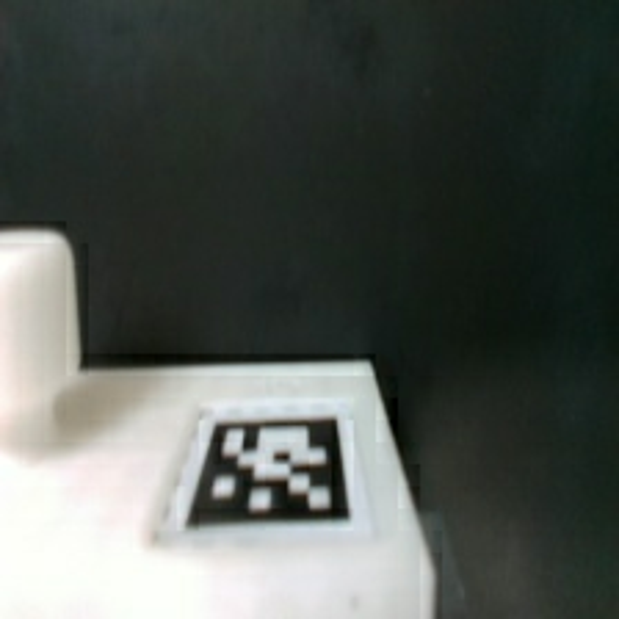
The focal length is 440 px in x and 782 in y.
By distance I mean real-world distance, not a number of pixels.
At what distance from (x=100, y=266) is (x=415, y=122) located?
67mm

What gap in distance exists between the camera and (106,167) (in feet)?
0.290

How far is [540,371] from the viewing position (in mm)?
94

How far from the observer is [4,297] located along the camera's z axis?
61 mm

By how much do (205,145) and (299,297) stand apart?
0.084 ft

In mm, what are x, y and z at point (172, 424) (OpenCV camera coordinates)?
(-23, 11, 71)

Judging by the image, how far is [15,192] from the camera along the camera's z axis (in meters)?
0.089

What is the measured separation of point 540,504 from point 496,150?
46mm

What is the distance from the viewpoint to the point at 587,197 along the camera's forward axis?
89mm

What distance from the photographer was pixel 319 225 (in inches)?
3.53

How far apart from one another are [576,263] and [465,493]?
1.40 inches

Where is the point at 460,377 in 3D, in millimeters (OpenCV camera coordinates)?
(31, 9, 94)

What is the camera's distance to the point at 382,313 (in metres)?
0.092

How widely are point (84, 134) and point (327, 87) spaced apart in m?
0.049

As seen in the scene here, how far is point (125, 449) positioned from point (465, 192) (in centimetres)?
6.8

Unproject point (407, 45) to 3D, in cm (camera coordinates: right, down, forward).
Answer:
(1.8, -2.8, 8.5)

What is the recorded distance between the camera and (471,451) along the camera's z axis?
9.6 cm

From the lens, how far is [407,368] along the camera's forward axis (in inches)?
3.69
